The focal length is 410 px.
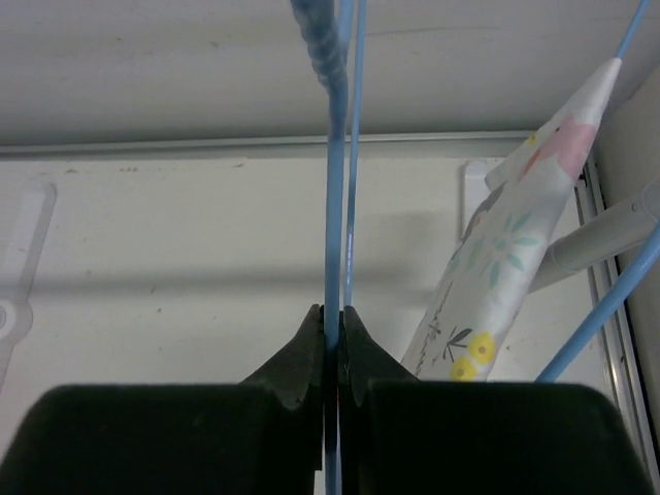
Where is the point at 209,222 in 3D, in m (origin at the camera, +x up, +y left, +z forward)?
(0.036, 0.163, 0.527)

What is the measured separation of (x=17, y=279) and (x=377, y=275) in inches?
17.41

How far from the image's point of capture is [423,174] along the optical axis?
53.7 cm

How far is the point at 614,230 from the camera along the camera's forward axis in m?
0.197

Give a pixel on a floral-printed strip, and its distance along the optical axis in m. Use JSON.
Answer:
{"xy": [516, 258], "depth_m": 0.196}

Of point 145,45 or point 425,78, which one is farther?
point 425,78

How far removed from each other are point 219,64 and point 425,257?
1.092 ft

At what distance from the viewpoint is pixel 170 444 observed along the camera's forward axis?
0.031 meters

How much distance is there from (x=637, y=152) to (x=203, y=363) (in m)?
0.587

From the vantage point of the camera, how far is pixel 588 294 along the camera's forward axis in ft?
1.643

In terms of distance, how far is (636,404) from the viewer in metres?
0.466

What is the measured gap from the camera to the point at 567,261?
240mm

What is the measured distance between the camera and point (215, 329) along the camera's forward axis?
0.489m

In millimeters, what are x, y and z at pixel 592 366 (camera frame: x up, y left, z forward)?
(-138, -306, 476)

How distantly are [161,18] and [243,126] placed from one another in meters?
0.184

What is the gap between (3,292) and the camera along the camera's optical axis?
1.593 feet

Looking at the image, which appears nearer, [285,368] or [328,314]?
[285,368]

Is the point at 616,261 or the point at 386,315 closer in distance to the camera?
the point at 386,315

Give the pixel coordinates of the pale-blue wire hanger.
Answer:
[333,206]
